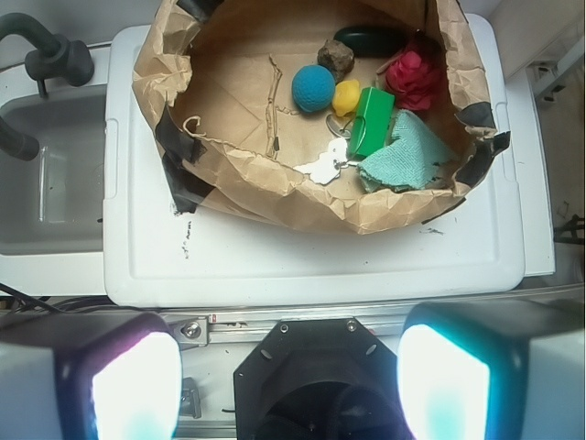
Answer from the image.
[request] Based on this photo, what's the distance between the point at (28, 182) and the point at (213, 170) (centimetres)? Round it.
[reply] 25 cm.
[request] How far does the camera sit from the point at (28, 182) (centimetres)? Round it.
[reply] 31 cm.
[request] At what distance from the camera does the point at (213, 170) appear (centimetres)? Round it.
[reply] 20 cm.
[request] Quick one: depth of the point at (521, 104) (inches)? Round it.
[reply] 12 in.
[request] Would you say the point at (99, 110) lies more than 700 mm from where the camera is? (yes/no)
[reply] No.
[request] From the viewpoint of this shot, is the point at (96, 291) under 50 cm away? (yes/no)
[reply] Yes.
